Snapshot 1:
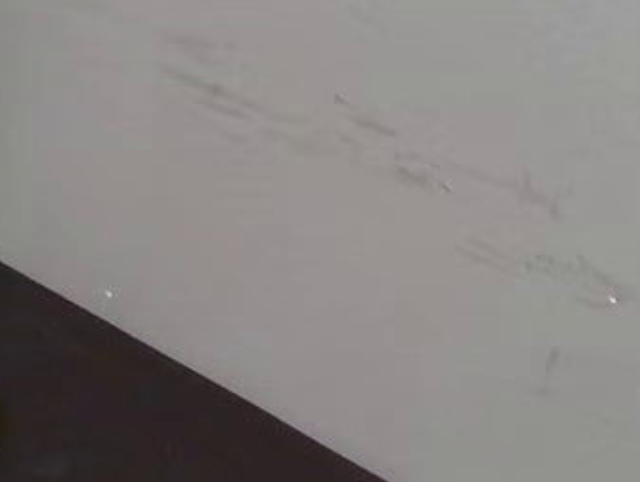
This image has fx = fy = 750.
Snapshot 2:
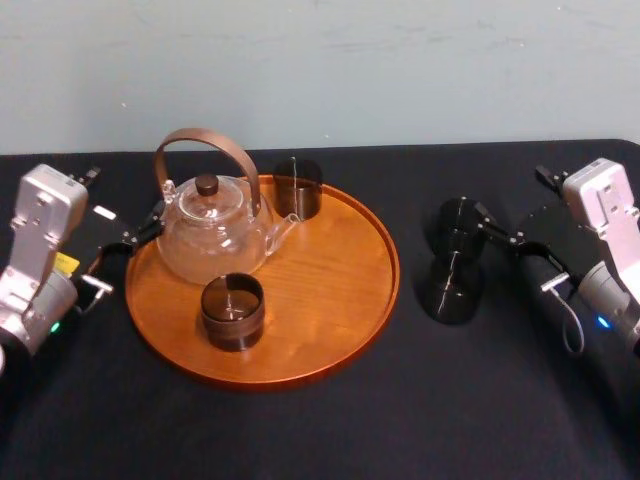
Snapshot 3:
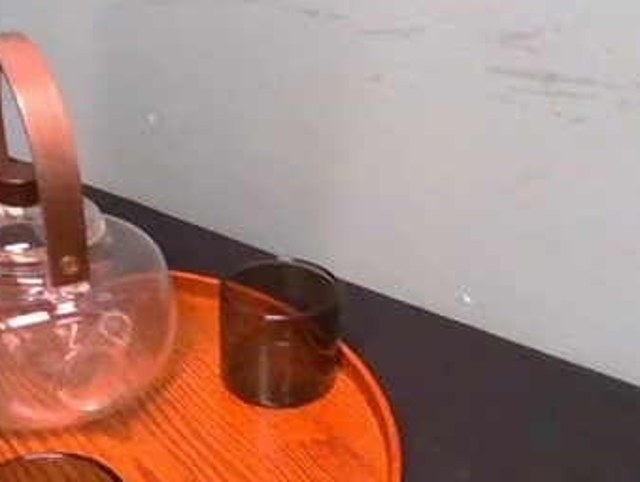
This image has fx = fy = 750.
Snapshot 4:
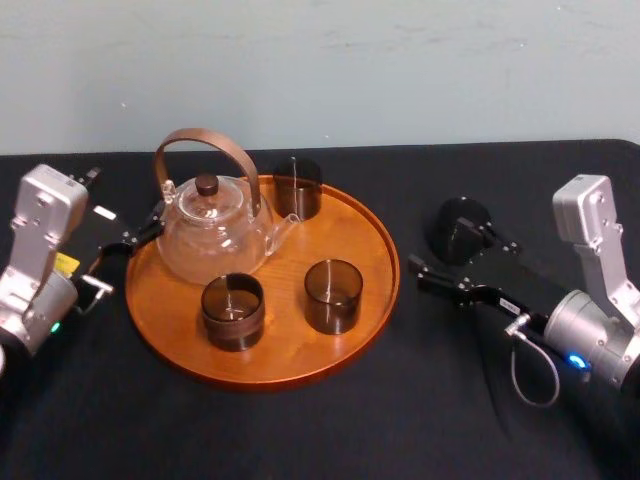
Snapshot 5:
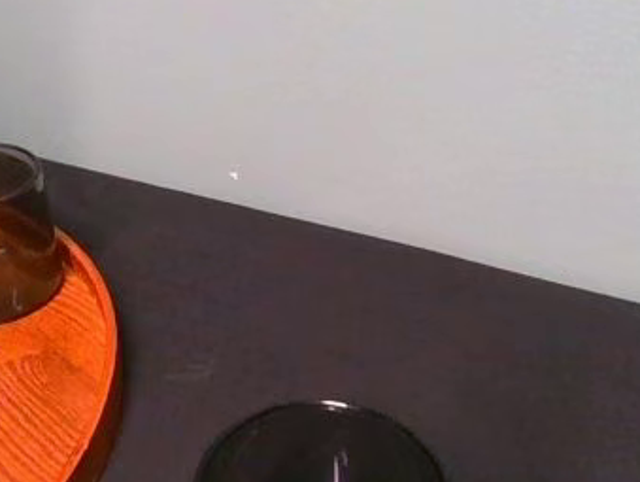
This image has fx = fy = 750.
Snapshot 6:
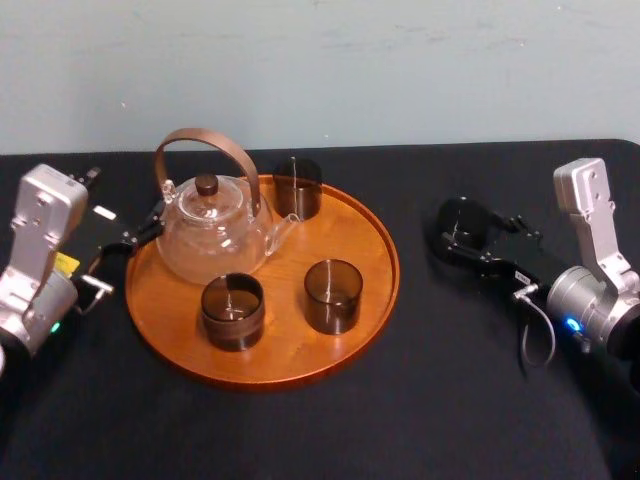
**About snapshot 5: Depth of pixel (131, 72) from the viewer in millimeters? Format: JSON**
{"answer_mm": 433}

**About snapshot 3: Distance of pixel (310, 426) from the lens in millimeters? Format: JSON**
{"answer_mm": 386}

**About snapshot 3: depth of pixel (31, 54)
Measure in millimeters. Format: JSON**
{"answer_mm": 328}

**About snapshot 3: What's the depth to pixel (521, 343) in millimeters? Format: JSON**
{"answer_mm": 486}

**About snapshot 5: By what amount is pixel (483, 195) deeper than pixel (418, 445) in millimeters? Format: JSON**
{"answer_mm": 177}

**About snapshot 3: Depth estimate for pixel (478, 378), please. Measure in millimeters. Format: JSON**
{"answer_mm": 439}

